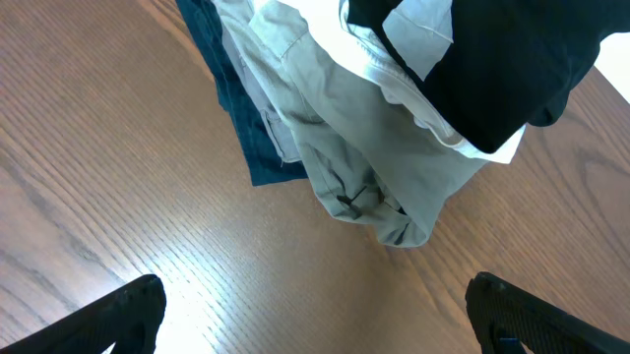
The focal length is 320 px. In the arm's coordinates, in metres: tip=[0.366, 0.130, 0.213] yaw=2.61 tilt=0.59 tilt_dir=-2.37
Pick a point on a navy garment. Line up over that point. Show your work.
Navy garment: at (231, 98)
Going straight down, the gripper lands at: (277, 236)
Error right in the picture ~ -0.047 m
Error up in the picture ~ 0.130 m
Picture right, in the arm's axes = (cos(yaw), sin(yaw)) = (cos(2.61), sin(2.61)) = (-0.862, 0.507)
Picture up, in the arm's axes = (-sin(yaw), cos(yaw)) = (-0.507, -0.862)
Move = error right * picture right + error up * picture up = -0.047 * (-0.862, 0.507) + 0.130 * (-0.507, -0.862) = (-0.025, -0.136) m
Goal = tip + move = (0.366, 0.130) + (-0.025, -0.136) = (0.341, -0.006) m
Distance to move = sqrt((-0.025)**2 + (-0.136)**2) = 0.138 m
Lined up already (within 0.02 m)? 0.138 >= 0.02, so no
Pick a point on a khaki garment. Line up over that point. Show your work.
Khaki garment: at (364, 147)
Going straight down, the gripper lands at: (277, 236)
Error right in the picture ~ 0.059 m
Error up in the picture ~ 0.071 m
Picture right, in the arm's axes = (cos(yaw), sin(yaw)) = (cos(2.61), sin(2.61)) = (-0.862, 0.507)
Picture up, in the arm's axes = (-sin(yaw), cos(yaw)) = (-0.507, -0.862)
Move = error right * picture right + error up * picture up = 0.059 * (-0.862, 0.507) + 0.071 * (-0.507, -0.862) = (-0.087, -0.031) m
Goal = tip + move = (0.366, 0.130) + (-0.087, -0.031) = (0.279, 0.099) m
Distance to move = sqrt((-0.087)**2 + (-0.031)**2) = 0.092 m
Lined up already (within 0.02 m)? 0.092 >= 0.02, so no
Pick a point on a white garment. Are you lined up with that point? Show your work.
White garment: at (356, 55)
Going straight down, the gripper lands at: (277, 236)
Error right in the picture ~ 0.049 m
Error up in the picture ~ 0.137 m
Picture right, in the arm's axes = (cos(yaw), sin(yaw)) = (cos(2.61), sin(2.61)) = (-0.862, 0.507)
Picture up, in the arm's axes = (-sin(yaw), cos(yaw)) = (-0.507, -0.862)
Move = error right * picture right + error up * picture up = 0.049 * (-0.862, 0.507) + 0.137 * (-0.507, -0.862) = (-0.112, -0.093) m
Goal = tip + move = (0.366, 0.130) + (-0.112, -0.093) = (0.254, 0.037) m
Distance to move = sqrt((-0.112)**2 + (-0.093)**2) = 0.146 m
Lined up (within 0.02 m)? 0.146 >= 0.02, so no
